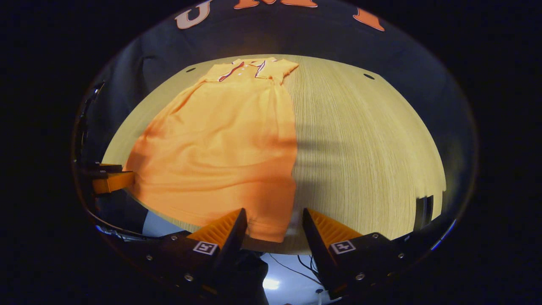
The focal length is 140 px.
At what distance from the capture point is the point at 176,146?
0.16m

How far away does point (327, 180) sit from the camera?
147mm

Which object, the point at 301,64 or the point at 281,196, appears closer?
the point at 281,196

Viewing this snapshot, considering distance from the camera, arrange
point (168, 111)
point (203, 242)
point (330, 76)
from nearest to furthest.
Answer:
point (203, 242) → point (168, 111) → point (330, 76)

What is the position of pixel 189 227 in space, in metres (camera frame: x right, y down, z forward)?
(-0.095, 0.094, 0.115)

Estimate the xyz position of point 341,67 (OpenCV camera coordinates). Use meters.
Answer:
(0.281, -0.408, 0.382)

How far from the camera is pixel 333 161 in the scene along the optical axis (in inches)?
6.30

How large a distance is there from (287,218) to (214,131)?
0.526 feet

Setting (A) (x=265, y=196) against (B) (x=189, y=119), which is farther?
(B) (x=189, y=119)

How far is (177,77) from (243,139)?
1.757 ft

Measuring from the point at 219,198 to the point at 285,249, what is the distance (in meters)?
0.09

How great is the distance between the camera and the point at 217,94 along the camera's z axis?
0.24m

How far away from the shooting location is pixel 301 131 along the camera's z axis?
18.5 cm

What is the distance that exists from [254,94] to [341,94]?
19.4 cm

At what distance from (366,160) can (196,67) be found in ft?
2.27

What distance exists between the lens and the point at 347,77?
1.037 ft

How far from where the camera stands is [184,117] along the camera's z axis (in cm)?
20.3

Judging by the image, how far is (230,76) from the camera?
289 mm

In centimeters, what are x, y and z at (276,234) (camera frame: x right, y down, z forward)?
(0.5, 8.9, 11.5)

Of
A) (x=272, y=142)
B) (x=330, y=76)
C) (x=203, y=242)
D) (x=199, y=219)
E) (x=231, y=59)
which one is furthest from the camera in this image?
(x=231, y=59)

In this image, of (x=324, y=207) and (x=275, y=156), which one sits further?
(x=275, y=156)

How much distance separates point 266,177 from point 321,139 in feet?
0.32

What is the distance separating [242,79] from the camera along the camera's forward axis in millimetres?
274
